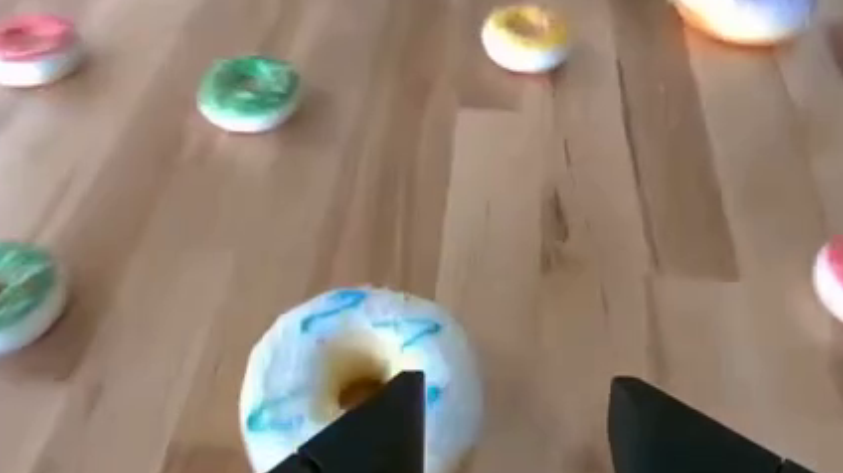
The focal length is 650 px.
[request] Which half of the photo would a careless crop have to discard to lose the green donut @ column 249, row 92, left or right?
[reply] Left
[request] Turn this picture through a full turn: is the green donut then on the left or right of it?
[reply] Left
